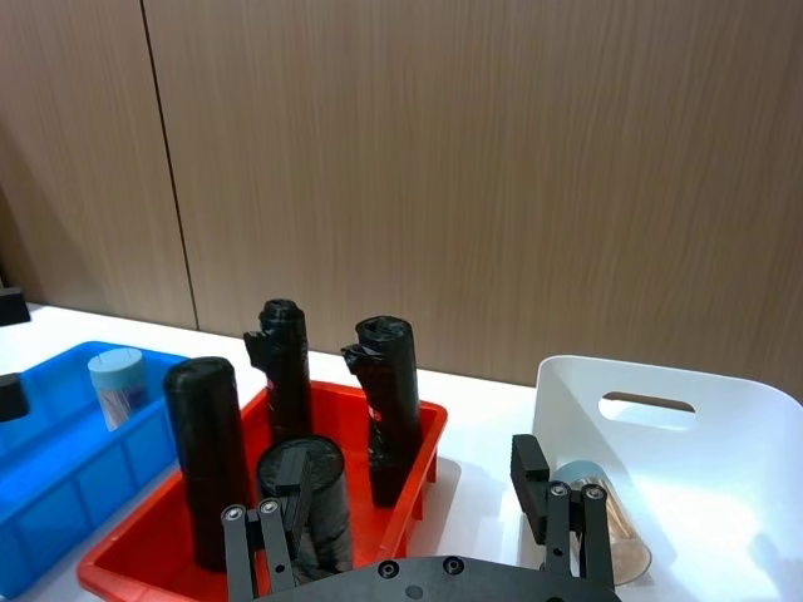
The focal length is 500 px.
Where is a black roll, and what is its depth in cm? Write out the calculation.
Pixel: (198, 385)
Edge pixels: (181, 468), (245, 459)
Apparent span = √((245 - 181)² + (468 - 459)²) = 65 px
Physical span ≈ 4.2 cm
Distance from the camera = focal length · physical span / apparent span = 500 · 4.2 / 65 = 32.3 cm
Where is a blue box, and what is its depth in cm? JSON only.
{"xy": [70, 470], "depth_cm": 36.4}
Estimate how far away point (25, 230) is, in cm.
77.4
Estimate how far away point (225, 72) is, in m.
0.58
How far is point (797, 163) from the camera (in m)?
0.45
